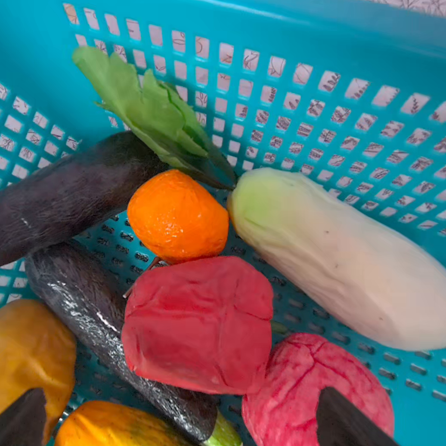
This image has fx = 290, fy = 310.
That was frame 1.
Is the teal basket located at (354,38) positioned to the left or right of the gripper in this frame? The teal basket located at (354,38) lies to the gripper's right.
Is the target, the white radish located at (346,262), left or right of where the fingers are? Relative to the gripper, the white radish located at (346,262) is on the right.
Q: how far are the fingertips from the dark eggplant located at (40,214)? Distance from the claw tips to the dark eggplant located at (40,214) is estimated at 0.111 m.
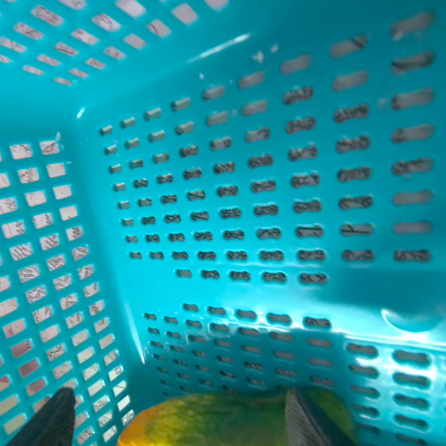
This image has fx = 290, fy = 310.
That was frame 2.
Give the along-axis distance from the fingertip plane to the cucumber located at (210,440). Along where the gripper points, the separation between its tips and the cucumber located at (210,440) is 0.015 m.
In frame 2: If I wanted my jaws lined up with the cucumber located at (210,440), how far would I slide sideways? The arm's lateral step to align the jaws with the cucumber located at (210,440) is 0.014 m right.
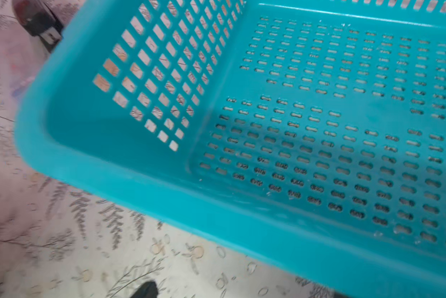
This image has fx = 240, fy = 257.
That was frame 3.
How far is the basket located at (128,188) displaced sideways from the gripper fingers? Compared with the fingertips, the basket located at (128,188) sits off to the side by 0.042 m left.
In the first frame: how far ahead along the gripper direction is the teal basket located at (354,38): The teal basket located at (354,38) lies ahead of the gripper tips, along the gripper axis, by 0.056 m.
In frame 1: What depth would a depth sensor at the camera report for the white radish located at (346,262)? Looking through the camera, the white radish located at (346,262) is about 0.143 m away.
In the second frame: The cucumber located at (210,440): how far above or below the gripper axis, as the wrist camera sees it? On the wrist cam picture, the cucumber located at (210,440) is away from where the fingers aim, vertically, by 0.044 m down.
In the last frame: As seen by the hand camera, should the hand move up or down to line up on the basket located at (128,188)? To aim directly at the basket located at (128,188), the end effector must shift, in its own camera frame, up.
